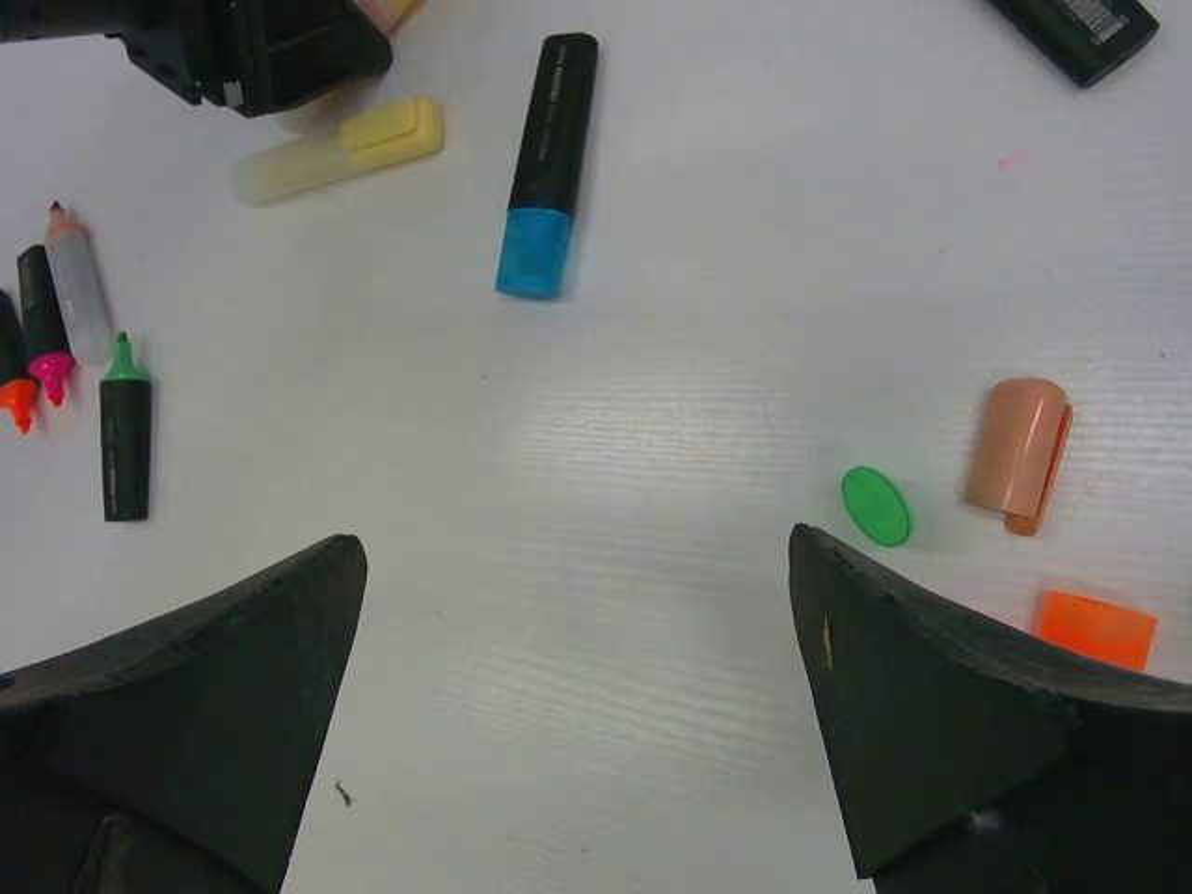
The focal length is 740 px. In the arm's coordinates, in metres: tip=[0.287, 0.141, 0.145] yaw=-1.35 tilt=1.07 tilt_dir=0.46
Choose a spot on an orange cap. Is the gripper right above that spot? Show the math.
Orange cap: at (1103, 632)
Going straight down, the gripper lands at: (725, 553)
Offset right in the image ~ 0.110 m
Offset up in the image ~ -0.024 m
Image right, in the arm's axes = (cos(yaw), sin(yaw)) = (cos(-1.35), sin(-1.35)) = (0.219, -0.976)
Image up, in the arm's axes = (-sin(yaw), cos(yaw)) = (0.976, 0.219)
Move = offset right * image right + offset up * image up = 0.110 * (0.219, -0.976) + (-0.024) * (0.976, 0.219) = (0.001, -0.113) m
Target = tip + move = (0.287, 0.141) + (0.001, -0.113) = (0.288, 0.028) m
Distance to move = sqrt(0.001**2 + (-0.113)**2) = 0.113 m
Lined up (within 0.02 m)? 0.113 >= 0.02, so no
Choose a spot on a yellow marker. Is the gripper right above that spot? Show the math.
Yellow marker: at (403, 131)
Going straight down, the gripper lands at: (725, 553)
Offset right in the image ~ -0.125 m
Offset up in the image ~ 0.180 m
Image right, in the arm's axes = (cos(yaw), sin(yaw)) = (cos(-1.35), sin(-1.35)) = (0.219, -0.976)
Image up, in the arm's axes = (-sin(yaw), cos(yaw)) = (0.976, 0.219)
Move = offset right * image right + offset up * image up = -0.125 * (0.219, -0.976) + 0.180 * (0.976, 0.219) = (0.148, 0.161) m
Target = tip + move = (0.287, 0.141) + (0.148, 0.161) = (0.435, 0.302) m
Distance to move = sqrt(0.148**2 + 0.161**2) = 0.219 m
Lined up (within 0.02 m)? 0.219 >= 0.02, so no
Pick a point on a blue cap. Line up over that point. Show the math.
Blue cap: at (535, 233)
Going straight down, the gripper lands at: (725, 553)
Offset right in the image ~ -0.064 m
Offset up in the image ~ 0.123 m
Image right, in the arm's axes = (cos(yaw), sin(yaw)) = (cos(-1.35), sin(-1.35)) = (0.219, -0.976)
Image up, in the arm's axes = (-sin(yaw), cos(yaw)) = (0.976, 0.219)
Move = offset right * image right + offset up * image up = -0.064 * (0.219, -0.976) + 0.123 * (0.976, 0.219) = (0.106, 0.089) m
Target = tip + move = (0.287, 0.141) + (0.106, 0.089) = (0.393, 0.230) m
Distance to move = sqrt(0.106**2 + 0.089**2) = 0.138 m
Lined up before the move (within 0.02 m)? 0.138 >= 0.02, so no
